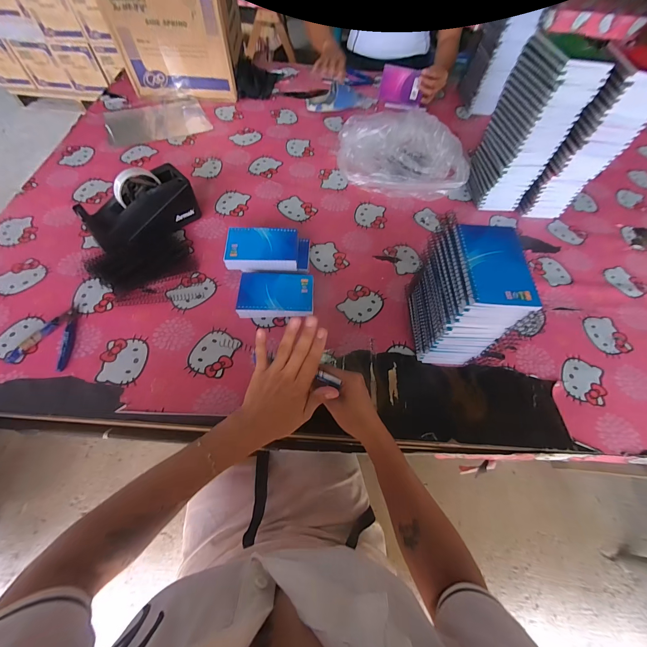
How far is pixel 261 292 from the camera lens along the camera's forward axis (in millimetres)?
524

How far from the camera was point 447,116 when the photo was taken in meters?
0.995

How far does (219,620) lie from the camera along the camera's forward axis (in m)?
0.213

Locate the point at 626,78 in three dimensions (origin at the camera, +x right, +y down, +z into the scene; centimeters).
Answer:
(50.2, -40.6, 48.2)

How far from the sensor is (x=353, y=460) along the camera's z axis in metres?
0.604

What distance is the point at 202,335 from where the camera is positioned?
51.3cm

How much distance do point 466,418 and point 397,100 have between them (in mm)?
1008

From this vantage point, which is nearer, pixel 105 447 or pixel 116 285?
pixel 116 285

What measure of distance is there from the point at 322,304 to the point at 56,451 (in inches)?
55.66

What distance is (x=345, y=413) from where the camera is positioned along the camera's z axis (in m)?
0.399

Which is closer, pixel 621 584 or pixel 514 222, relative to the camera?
pixel 514 222

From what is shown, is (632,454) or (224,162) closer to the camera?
(632,454)

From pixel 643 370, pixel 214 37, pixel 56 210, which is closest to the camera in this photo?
pixel 643 370

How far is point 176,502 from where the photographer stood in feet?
1.098

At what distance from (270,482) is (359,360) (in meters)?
0.312

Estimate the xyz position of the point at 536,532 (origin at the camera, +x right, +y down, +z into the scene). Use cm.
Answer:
(88.8, 87.3, 121.6)

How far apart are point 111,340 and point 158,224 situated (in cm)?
24.5

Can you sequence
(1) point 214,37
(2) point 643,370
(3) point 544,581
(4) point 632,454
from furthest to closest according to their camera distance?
(3) point 544,581, (1) point 214,37, (2) point 643,370, (4) point 632,454

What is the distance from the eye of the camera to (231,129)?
85.0 cm

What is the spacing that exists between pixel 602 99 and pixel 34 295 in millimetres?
1087

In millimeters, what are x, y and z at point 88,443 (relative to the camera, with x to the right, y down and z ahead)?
(-997, 507, 1234)

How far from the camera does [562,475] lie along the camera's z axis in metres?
1.287

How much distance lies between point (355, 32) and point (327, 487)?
144.5cm
